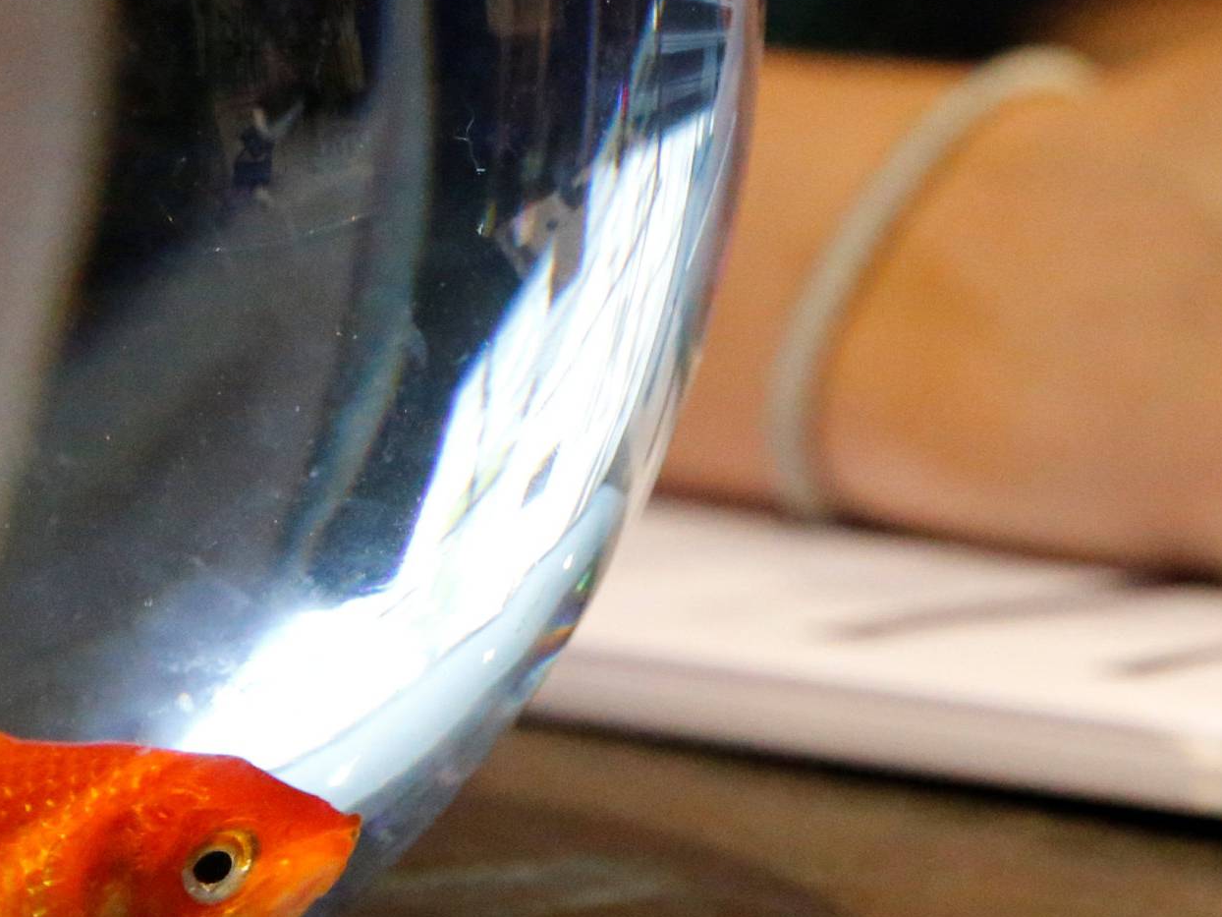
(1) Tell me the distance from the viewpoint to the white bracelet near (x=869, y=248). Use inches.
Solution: 20.7 inches
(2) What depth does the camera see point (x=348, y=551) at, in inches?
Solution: 12.3 inches
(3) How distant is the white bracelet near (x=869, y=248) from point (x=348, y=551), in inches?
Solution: 8.8 inches
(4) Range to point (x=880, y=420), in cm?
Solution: 49.0 centimetres
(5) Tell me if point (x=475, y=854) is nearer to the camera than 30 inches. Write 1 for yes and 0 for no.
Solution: 1
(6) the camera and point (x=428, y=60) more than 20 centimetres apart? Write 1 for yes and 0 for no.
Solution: 1
